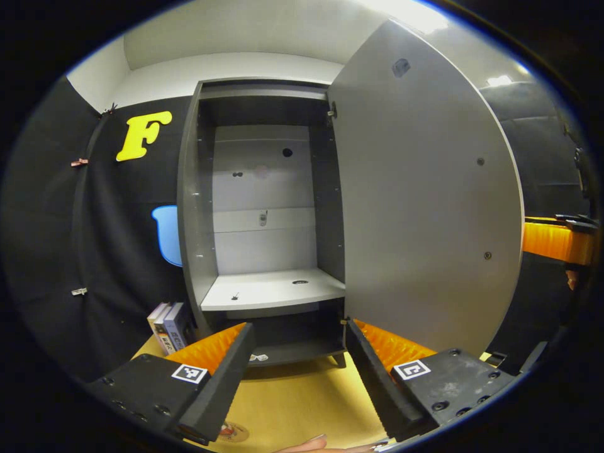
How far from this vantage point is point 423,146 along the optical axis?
0.700ft

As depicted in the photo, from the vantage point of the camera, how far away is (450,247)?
194 mm

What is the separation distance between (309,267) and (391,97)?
0.649 m

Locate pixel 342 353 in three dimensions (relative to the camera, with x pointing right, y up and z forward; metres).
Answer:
(0.120, -0.413, 0.461)

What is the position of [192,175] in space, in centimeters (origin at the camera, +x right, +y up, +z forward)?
(-25.2, 13.4, 40.3)

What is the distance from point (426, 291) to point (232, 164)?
27.55 inches

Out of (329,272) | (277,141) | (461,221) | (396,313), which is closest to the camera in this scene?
(461,221)

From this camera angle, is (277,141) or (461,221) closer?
(461,221)

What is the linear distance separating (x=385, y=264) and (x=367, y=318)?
0.510 ft

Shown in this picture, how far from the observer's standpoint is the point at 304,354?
42.7 cm

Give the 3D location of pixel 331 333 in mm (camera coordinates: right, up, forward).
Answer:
(93, -365, 522)

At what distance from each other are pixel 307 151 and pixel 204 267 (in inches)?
22.82

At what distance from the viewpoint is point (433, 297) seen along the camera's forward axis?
0.216 meters

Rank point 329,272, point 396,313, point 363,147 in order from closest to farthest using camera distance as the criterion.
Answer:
point 396,313
point 363,147
point 329,272

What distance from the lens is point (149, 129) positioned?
680mm

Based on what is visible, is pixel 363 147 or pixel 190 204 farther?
pixel 190 204

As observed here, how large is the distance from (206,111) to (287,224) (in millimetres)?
509

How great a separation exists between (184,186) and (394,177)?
0.385m

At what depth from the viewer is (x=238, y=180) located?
0.669 m

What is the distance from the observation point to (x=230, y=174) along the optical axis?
66.0 centimetres

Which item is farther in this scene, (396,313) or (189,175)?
(189,175)

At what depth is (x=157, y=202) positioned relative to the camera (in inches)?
27.79

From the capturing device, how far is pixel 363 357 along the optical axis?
0.305 feet
